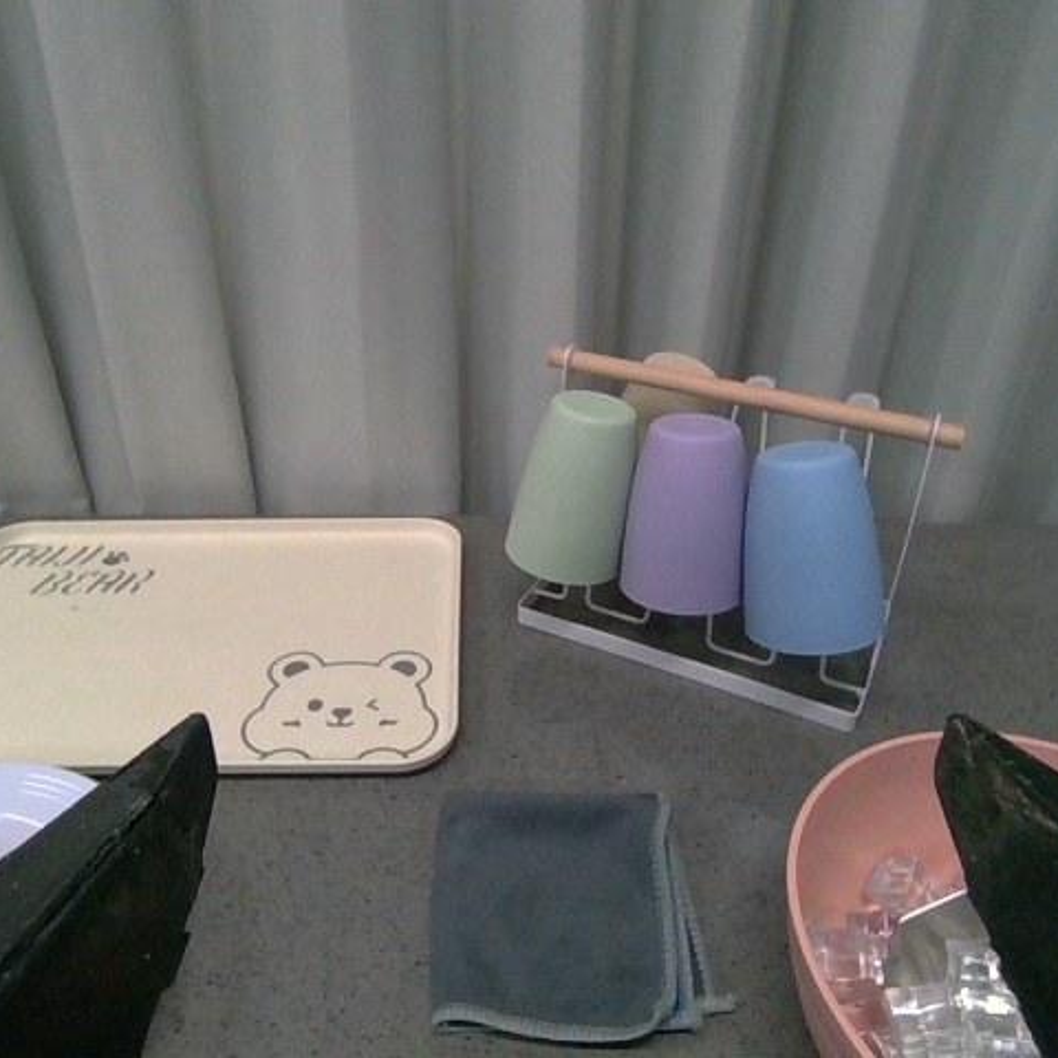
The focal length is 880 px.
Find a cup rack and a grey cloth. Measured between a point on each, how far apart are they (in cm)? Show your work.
Cup rack: pixel (708, 651), depth ≈ 57.1 cm
Grey cloth: pixel (565, 935), depth ≈ 39.5 cm
Gap across the image ≈ 15.2 cm
Depth gap = 57.1 - 39.5 = 17.6 cm
Distance = √(gap across the image² + depth gap²) = √(15.2² + 17.6²) = 23.3 cm
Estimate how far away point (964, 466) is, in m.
0.727
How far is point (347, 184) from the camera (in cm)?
60.2
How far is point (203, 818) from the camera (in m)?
0.097
